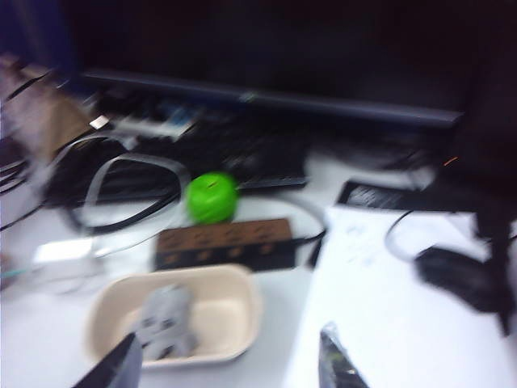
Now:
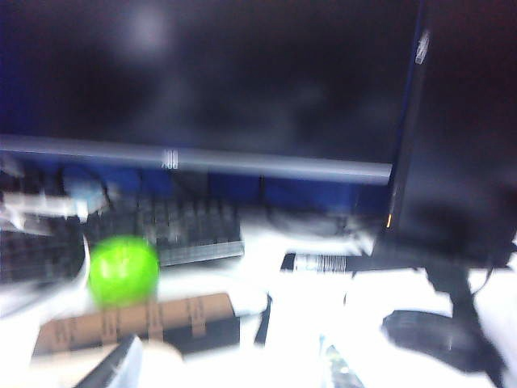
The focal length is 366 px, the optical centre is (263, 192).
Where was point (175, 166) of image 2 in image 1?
[252, 103]
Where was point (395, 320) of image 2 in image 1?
[428, 258]
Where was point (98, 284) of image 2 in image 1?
[193, 206]
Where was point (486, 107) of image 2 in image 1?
out of view
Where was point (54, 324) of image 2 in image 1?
[163, 232]
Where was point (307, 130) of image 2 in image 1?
[377, 76]
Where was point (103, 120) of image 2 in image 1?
[191, 59]
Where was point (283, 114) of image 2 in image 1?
[354, 59]
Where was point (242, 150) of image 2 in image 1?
[313, 92]
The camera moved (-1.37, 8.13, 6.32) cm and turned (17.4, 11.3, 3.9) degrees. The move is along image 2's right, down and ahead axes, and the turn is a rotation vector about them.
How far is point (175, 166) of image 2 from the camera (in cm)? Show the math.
In image 1: (252, 103)
Lens distortion: small
Without the rotation = (252, 103) rotated by (-17.4, -11.3, -3.9) degrees = (177, 219)
Disparity in y = 219 - 166 = 53 px
Pixels from centre = 219 - 192 = 27 px
Depth = (focal length * move down - pixels from centre * move ahead) / disparity = (366 * 8.13 - 27 * 6.32) / 53 = (2975.58 - 170.64) / 53 = 2804.94 / 53 = 52.9 cm
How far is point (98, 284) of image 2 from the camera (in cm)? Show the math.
In image 1: (193, 206)
Lens distortion: small
Without the rotation = (193, 206) rotated by (-17.4, -11.3, -3.9) degrees = (112, 335)
Disparity in y = 335 - 284 = 51 px
Pixels from centre = 335 - 192 = 143 px
Depth = (focal length * move down - pixels from centre * move ahead) / disparity = (366 * 8.13 - 143 * 6.32) / 51 = (2975.58 - 903.76) / 51 = 2071.82 / 51 = 40.6 cm
